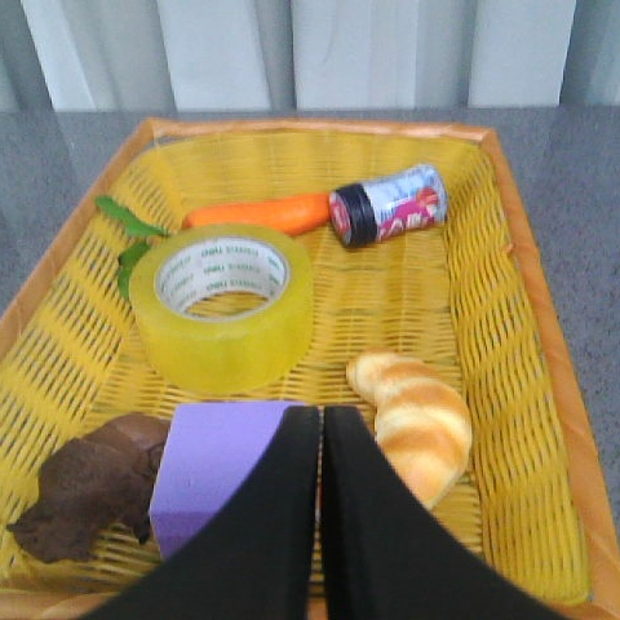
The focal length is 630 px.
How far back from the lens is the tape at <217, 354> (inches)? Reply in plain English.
In camera coordinates, the tape at <217, 354> has a depth of 14.1 inches.
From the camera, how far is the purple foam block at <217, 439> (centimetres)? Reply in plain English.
The estimated depth of the purple foam block at <217, 439> from the camera is 27.9 centimetres.
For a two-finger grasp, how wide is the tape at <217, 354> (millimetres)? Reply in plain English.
The tape at <217, 354> is approximately 104 millimetres in width.
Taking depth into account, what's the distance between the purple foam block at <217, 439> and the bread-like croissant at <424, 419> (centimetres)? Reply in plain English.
The distance from the purple foam block at <217, 439> to the bread-like croissant at <424, 419> is 10.1 centimetres.
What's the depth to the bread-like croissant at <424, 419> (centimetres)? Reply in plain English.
The bread-like croissant at <424, 419> appears at a camera distance of 31.1 centimetres.
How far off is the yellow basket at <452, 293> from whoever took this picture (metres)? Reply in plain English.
From where the picture was taken, the yellow basket at <452, 293> is about 0.436 metres away.
